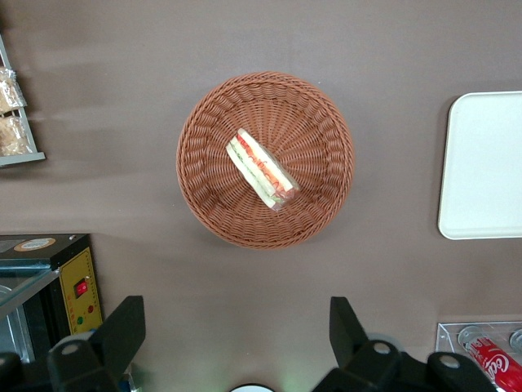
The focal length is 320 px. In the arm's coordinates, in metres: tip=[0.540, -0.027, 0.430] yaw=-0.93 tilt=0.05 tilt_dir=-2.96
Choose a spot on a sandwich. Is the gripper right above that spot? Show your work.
Sandwich: pixel (261, 171)
Spot straight below the gripper: (258, 190)
Gap right in the image ≈ 0.003 m
Gap up in the image ≈ 0.026 m
Image right, in the arm's axes = (cos(yaw), sin(yaw)) = (cos(-0.93), sin(-0.93)) = (0.598, -0.802)
Image up, in the arm's axes = (-sin(yaw), cos(yaw)) = (0.802, 0.598)
Move = gap right × image right + gap up × image up = 0.003 × (0.598, -0.802) + 0.026 × (0.802, 0.598) = (0.023, 0.013) m
Target = tip + move = (0.540, -0.027) + (0.023, 0.013) = (0.563, -0.014) m
Length of the move = √(0.023² + 0.013²) = 0.026 m
Lined up (within 0.02 m)? 0.026 ≥ 0.02, so no
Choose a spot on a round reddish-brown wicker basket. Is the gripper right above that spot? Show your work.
Round reddish-brown wicker basket: pixel (216, 122)
Spot straight below the gripper: (258, 190)
Gap right in the image ≈ -0.075 m
Gap up in the image ≈ 0.100 m
Image right, in the arm's axes = (cos(yaw), sin(yaw)) = (cos(-0.93), sin(-0.93)) = (0.598, -0.802)
Image up, in the arm's axes = (-sin(yaw), cos(yaw)) = (0.802, 0.598)
Move = gap right × image right + gap up × image up = -0.075 × (0.598, -0.802) + 0.100 × (0.802, 0.598) = (0.035, 0.120) m
Target = tip + move = (0.540, -0.027) + (0.035, 0.120) = (0.575, 0.093) m
Length of the move = √(0.035² + 0.120²) = 0.125 m
Lined up (within 0.02 m)? 0.125 ≥ 0.02, so no
